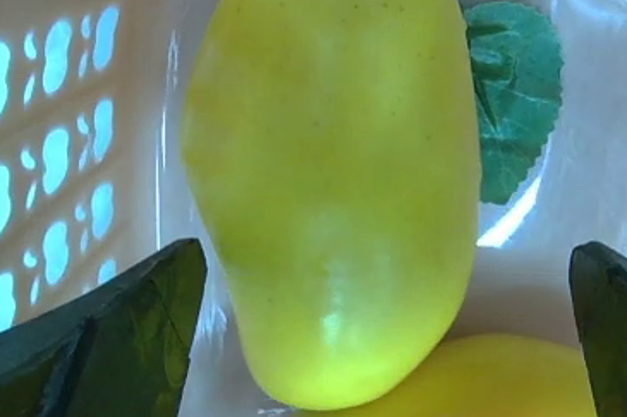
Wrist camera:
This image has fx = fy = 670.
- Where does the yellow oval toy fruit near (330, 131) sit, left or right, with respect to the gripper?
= left
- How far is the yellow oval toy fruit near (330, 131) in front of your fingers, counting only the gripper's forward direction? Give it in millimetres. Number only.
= 9
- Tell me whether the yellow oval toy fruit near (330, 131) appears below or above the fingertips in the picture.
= above
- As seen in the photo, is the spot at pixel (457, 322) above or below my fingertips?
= below
